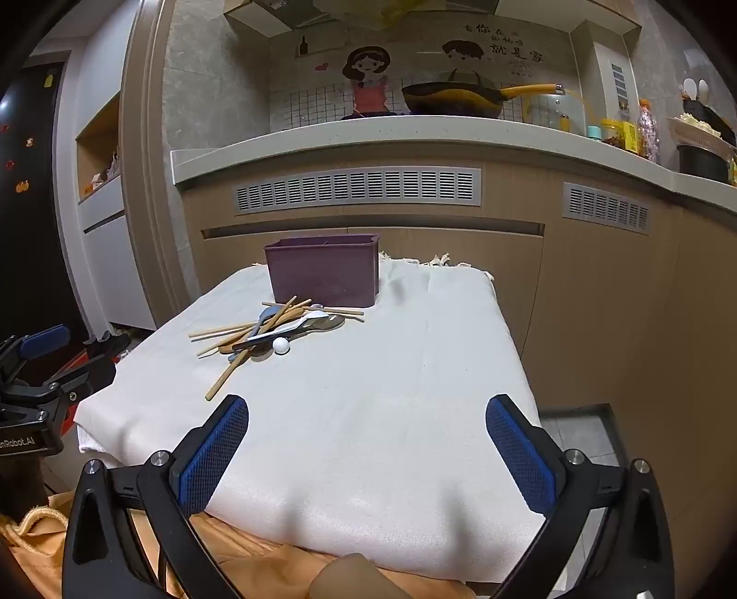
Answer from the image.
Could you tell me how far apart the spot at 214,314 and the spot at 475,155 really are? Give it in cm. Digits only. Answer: 59.1
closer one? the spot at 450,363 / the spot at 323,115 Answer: spot at 450,363
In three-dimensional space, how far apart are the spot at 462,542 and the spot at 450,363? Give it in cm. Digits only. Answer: 20.9
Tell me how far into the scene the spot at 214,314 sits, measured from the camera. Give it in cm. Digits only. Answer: 46.9
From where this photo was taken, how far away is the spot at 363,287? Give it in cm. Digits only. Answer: 44.2
